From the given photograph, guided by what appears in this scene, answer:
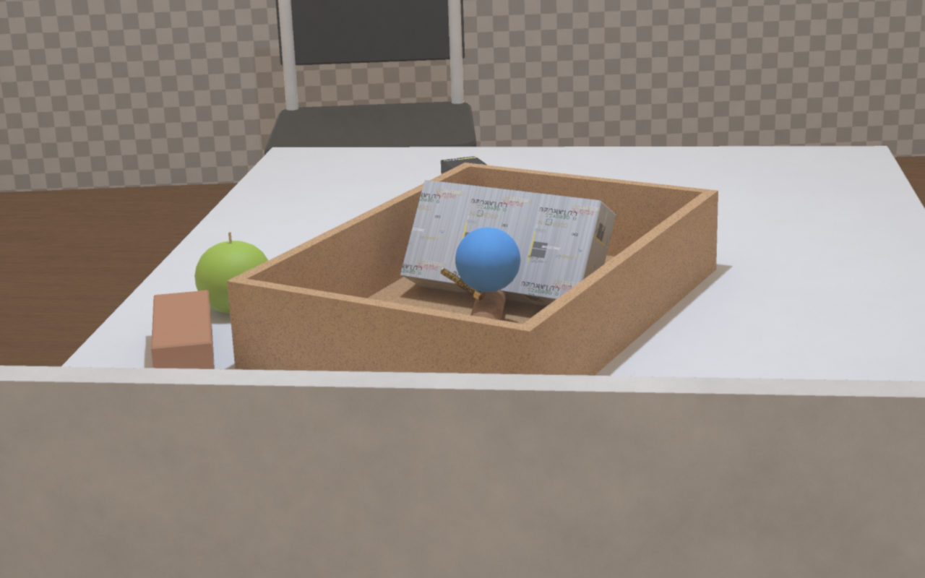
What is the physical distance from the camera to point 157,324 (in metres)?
1.165

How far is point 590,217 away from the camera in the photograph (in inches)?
48.48

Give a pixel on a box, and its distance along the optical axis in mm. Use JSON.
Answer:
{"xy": [532, 222], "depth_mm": 1253}

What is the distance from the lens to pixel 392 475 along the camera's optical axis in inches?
30.19

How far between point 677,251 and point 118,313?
48.8 cm

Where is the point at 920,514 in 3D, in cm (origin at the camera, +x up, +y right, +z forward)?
(-11.3, 22.8, 73.9)

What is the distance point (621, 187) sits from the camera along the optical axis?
1.364 m

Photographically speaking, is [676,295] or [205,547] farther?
[676,295]

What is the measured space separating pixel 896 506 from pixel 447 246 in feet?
1.994

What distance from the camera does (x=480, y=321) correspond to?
3.408ft

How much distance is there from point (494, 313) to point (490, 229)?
0.222 feet

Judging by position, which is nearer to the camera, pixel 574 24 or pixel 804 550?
pixel 804 550

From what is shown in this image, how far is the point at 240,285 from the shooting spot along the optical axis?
1.134m

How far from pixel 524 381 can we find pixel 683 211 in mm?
556

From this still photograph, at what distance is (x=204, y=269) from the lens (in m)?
1.259

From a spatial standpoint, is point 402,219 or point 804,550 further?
point 402,219

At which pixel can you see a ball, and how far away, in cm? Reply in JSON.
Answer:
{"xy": [488, 259], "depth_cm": 117.8}

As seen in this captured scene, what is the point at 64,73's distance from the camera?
4.424 metres

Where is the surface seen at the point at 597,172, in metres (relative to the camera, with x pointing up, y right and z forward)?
(0.133, 0.153, 1.684)
